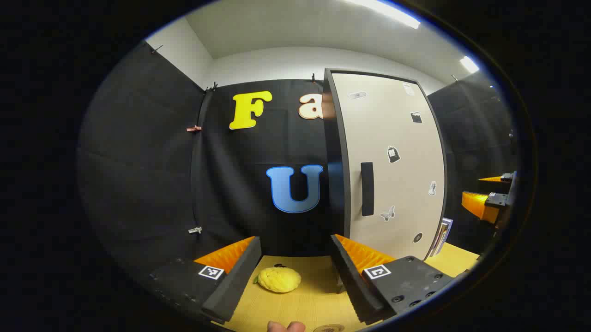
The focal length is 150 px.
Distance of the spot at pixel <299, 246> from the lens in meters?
That's 0.764 meters.
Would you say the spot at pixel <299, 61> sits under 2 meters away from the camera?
Yes.
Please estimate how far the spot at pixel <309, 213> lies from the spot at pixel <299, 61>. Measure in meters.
roughly 1.316 meters
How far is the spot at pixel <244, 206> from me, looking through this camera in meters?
Close to 0.773 meters.
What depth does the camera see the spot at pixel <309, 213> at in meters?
Estimated at 0.783 meters.
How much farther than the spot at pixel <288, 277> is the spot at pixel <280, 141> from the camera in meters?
By about 0.398 meters.
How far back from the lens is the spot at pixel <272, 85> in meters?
About 0.862 meters from the camera.
